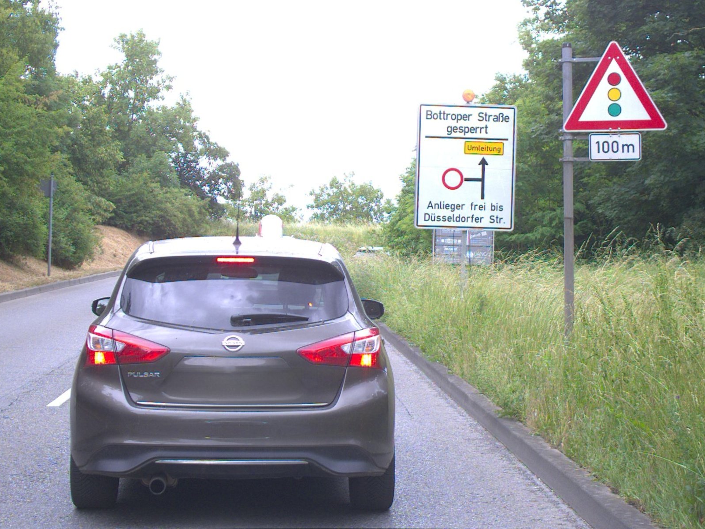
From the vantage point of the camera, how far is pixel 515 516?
8.55m

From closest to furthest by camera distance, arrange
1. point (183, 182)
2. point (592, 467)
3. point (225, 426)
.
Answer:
point (225, 426) < point (592, 467) < point (183, 182)

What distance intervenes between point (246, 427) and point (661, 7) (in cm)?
2679

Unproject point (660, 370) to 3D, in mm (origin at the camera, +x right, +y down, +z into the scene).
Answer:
(1845, 632, 9073)

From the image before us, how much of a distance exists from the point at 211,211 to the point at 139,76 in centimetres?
814

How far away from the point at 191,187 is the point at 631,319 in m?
66.2

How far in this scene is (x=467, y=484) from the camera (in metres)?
9.70

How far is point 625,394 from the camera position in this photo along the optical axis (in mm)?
9436

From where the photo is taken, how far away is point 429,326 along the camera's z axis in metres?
20.7

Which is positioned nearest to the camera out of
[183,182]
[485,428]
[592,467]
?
[592,467]

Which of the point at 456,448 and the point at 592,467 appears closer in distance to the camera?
the point at 592,467

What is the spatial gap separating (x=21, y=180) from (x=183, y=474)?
28995 millimetres

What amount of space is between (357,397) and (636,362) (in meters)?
2.19

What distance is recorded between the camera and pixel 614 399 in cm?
921

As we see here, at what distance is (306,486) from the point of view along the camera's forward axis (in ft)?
26.5

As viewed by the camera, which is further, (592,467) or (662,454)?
(592,467)

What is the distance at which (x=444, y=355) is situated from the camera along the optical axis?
58.4 ft

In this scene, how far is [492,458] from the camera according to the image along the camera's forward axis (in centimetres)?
1076

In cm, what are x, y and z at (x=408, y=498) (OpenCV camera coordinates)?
(33, 139, 901)

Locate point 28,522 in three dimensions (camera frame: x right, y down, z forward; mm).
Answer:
(-1739, 1377, 8092)

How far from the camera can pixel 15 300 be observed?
1199 inches

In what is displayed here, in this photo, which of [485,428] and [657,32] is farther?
[657,32]

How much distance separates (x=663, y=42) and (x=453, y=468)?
26.9m
